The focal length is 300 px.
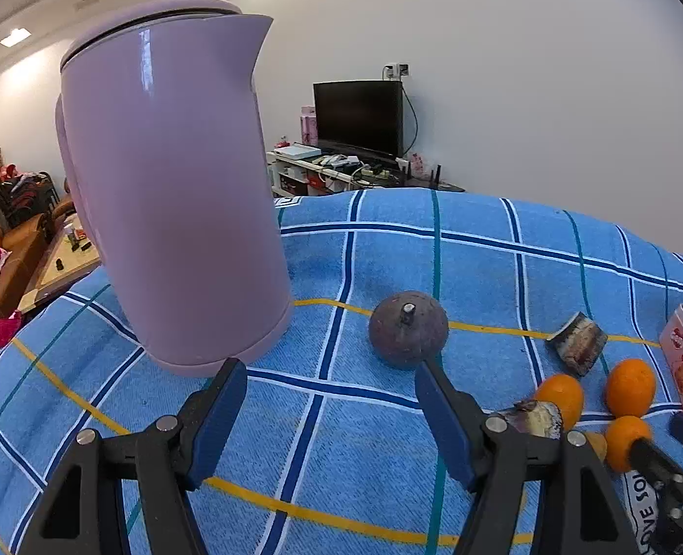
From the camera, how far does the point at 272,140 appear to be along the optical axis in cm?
292.2

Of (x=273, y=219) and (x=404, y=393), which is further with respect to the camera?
(x=273, y=219)

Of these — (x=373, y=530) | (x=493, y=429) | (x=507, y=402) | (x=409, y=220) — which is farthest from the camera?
(x=409, y=220)

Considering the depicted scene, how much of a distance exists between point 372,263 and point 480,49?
56.92 inches

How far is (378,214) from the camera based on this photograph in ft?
0.884

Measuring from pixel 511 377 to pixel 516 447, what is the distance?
13.8 centimetres

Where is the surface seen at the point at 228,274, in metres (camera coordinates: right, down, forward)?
(-0.065, -0.002, 0.166)

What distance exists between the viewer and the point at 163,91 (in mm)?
98

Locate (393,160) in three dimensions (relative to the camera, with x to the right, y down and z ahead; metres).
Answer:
(0.285, -0.641, 1.543)

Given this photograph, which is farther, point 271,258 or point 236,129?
point 271,258

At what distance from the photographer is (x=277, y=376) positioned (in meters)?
0.185

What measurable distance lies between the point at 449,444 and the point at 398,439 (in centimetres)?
8.0

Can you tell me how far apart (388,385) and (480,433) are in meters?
0.110

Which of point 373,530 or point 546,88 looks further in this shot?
point 546,88

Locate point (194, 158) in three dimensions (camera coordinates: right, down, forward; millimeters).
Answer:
(-70, -58, 125)

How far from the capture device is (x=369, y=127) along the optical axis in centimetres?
161.6

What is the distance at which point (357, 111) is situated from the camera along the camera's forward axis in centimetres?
162.3

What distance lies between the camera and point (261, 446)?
14.3 cm

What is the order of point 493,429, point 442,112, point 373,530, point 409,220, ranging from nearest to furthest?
point 493,429, point 373,530, point 409,220, point 442,112

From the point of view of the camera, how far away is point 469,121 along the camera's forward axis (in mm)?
1249

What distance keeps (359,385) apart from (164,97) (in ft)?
0.620

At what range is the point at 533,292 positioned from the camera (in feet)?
0.733

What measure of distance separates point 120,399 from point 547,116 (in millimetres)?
1510
